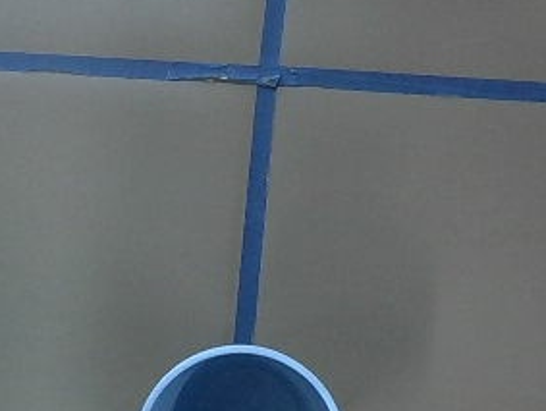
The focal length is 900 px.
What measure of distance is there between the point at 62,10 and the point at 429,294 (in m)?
0.230

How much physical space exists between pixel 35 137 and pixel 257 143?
0.364 ft

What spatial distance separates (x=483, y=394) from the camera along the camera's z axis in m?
0.429

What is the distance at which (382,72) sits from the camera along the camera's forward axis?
17.59 inches

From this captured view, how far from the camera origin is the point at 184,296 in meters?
0.436

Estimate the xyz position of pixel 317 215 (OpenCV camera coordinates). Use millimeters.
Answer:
(21, 5, 439)

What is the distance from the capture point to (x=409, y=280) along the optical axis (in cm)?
43.5

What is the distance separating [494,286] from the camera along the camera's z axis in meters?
0.434

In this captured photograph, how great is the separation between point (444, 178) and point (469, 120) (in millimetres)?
31

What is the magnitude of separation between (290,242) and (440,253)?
7.2cm

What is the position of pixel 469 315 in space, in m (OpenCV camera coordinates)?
(0.094, 0.053, 0.433)

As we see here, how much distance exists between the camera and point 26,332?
0.435 metres

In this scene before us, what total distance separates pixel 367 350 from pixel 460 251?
0.065 metres

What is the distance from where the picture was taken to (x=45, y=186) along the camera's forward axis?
443 mm

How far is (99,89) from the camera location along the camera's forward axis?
44.8cm

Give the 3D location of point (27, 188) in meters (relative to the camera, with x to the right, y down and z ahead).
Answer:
(-0.122, -0.009, 0.443)

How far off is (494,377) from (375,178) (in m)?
0.110

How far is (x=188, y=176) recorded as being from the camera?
0.443 metres
